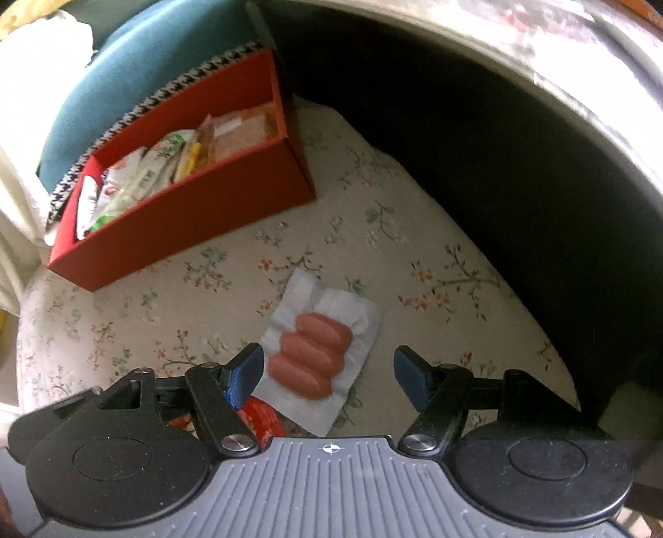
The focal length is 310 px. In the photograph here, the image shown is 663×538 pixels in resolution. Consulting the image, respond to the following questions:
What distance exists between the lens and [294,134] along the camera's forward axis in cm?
22.5

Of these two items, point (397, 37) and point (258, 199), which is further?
point (258, 199)

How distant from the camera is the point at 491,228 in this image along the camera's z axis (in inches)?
6.60

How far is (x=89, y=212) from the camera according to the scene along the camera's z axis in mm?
270

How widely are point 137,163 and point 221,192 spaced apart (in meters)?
0.212

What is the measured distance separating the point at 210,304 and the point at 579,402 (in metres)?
0.286

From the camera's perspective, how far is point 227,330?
22.0cm

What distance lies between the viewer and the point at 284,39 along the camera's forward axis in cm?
28.1

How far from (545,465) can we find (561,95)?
0.100m

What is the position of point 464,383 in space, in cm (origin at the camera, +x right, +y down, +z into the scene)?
(4.0, 3.1, 8.2)

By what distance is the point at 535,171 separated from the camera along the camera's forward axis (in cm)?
10.1

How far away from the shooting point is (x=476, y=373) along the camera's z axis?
0.174 meters

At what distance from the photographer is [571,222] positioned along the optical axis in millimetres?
97

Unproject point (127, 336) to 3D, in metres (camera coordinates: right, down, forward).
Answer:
(-0.191, 0.053, 0.242)

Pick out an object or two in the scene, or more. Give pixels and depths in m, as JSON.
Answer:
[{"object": "red box", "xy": [207, 215], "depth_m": 0.228}, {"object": "sausage pack", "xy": [316, 351], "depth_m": 0.187}]

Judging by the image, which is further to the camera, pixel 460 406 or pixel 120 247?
pixel 120 247

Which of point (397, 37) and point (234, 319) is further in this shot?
point (234, 319)

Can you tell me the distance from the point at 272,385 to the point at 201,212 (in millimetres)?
140
